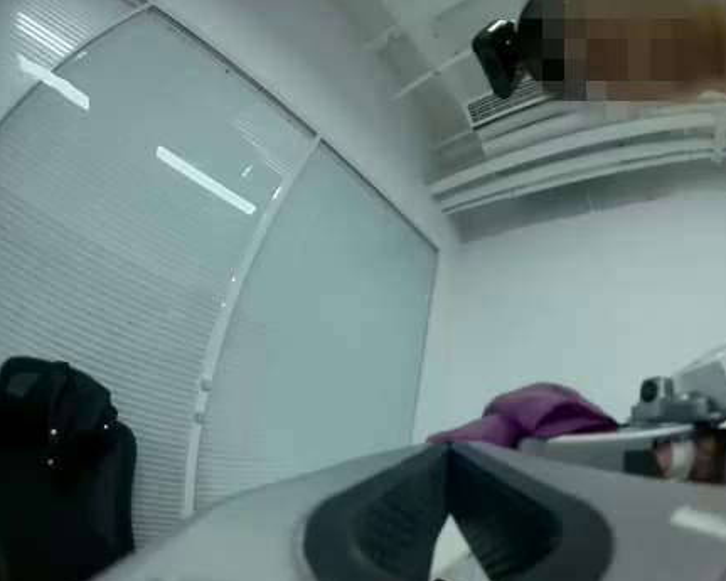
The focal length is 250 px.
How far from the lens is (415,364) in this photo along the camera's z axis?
1.526 meters

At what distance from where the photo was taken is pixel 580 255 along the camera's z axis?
1.246 m

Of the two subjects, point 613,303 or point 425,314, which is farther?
point 425,314

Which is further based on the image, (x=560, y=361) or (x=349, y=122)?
(x=349, y=122)

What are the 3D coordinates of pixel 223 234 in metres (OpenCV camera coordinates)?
(-0.537, -0.214, 0.967)

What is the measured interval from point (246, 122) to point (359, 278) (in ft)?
3.013

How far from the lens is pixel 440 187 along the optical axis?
1823mm

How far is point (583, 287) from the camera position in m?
1.138

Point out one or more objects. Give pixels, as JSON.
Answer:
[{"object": "chair", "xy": [36, 480]}]

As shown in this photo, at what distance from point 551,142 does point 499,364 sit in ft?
4.715

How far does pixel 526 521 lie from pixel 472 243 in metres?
2.192

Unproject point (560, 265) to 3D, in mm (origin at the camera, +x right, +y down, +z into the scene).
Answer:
(1256, -200, 1325)

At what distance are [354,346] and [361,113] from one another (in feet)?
4.745

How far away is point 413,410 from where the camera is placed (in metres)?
1.447

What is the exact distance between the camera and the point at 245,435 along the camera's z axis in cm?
87.5

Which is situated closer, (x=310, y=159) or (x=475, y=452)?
(x=475, y=452)

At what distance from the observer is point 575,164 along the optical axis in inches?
45.44

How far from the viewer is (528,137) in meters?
1.312
